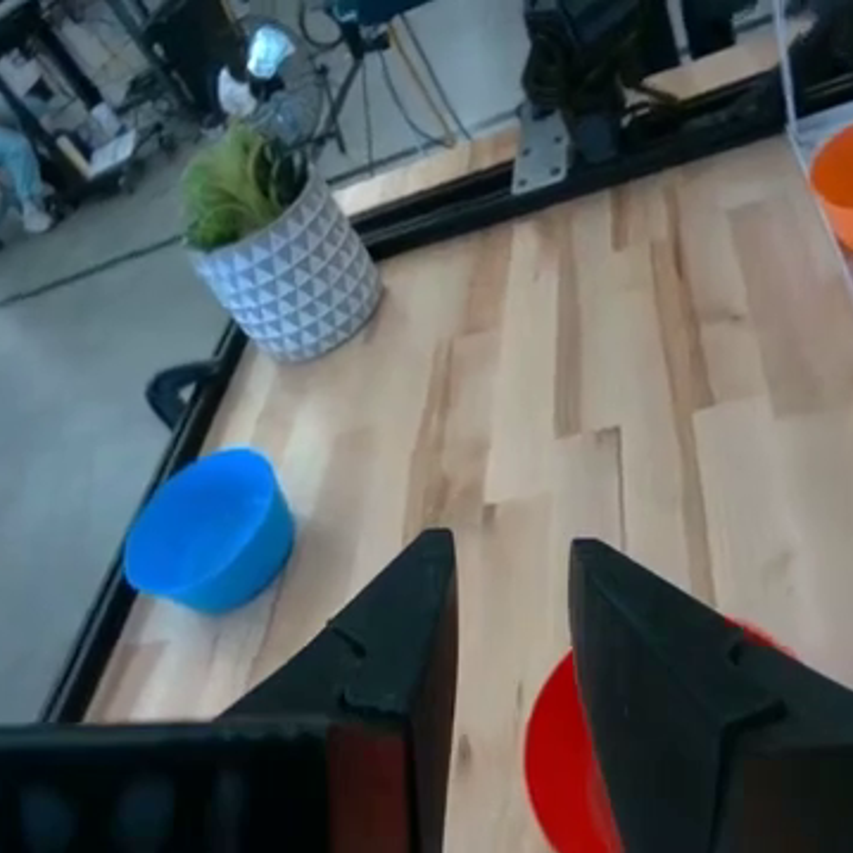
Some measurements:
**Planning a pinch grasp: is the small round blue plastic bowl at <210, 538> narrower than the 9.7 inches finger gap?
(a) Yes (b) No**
a

